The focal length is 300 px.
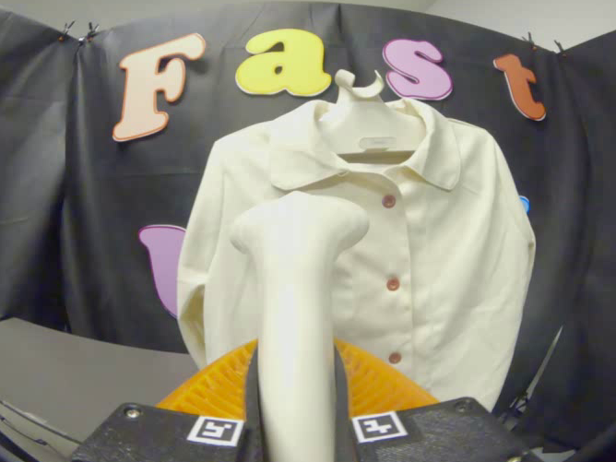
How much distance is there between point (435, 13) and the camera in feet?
3.843

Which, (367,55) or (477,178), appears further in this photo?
(367,55)

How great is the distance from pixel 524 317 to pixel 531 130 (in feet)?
1.954

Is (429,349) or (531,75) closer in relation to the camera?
(429,349)

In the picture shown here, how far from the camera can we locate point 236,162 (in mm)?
319

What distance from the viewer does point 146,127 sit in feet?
2.032

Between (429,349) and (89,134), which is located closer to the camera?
(429,349)

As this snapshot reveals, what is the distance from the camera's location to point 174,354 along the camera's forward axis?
41.6 cm

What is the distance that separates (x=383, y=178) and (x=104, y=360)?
0.493 meters

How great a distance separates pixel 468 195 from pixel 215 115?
0.574m

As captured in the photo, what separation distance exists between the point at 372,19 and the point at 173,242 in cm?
87.6

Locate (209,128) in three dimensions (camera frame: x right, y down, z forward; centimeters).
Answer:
(-22.5, -26.7, 62.9)

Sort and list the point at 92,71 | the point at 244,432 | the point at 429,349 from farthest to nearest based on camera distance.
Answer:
the point at 92,71 → the point at 429,349 → the point at 244,432

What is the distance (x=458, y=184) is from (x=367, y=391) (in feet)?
0.953

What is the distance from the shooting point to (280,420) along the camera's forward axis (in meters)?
0.088

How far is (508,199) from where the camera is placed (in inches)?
12.49

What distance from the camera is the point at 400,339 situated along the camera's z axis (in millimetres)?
286

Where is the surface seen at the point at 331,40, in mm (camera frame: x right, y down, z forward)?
(66, -568, 637)

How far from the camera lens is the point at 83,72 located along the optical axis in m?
0.587

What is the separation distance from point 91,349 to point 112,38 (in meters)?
0.973

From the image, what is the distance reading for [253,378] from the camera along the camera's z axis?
0.342 ft

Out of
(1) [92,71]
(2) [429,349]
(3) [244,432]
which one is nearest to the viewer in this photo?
(3) [244,432]

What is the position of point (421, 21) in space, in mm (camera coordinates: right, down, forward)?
(353, -713, 645)
